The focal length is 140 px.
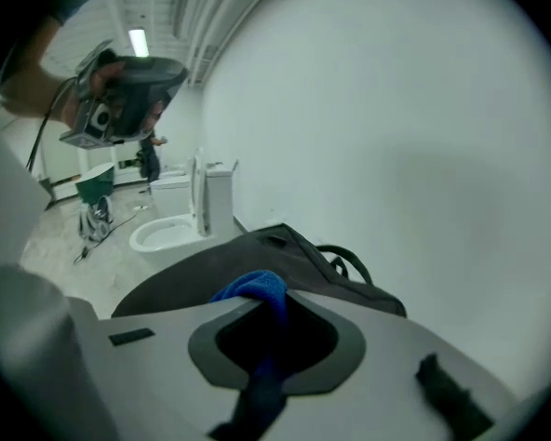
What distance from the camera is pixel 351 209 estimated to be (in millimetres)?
532

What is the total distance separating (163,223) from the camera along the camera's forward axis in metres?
0.82

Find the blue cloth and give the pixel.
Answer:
(255, 288)

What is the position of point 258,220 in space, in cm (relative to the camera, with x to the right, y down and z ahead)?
(-14.5, 0.4, 117.4)

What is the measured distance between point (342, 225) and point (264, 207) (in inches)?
24.65

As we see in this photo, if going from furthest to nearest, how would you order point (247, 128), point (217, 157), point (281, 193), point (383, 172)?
point (217, 157), point (247, 128), point (281, 193), point (383, 172)

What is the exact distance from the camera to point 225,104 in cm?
146.7

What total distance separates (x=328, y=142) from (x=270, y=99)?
620mm

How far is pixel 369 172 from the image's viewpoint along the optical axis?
445 millimetres

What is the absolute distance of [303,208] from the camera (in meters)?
0.75

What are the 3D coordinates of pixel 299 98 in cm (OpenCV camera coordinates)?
(12.5, -67.5, 62.4)

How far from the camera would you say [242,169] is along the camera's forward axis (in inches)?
50.31

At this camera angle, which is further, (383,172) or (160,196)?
(160,196)

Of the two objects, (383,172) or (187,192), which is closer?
(383,172)

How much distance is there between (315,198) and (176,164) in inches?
144.87

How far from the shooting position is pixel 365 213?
0.48m

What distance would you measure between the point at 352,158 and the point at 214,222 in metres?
0.72

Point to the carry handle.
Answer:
(341,263)

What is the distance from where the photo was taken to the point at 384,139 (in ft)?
1.20
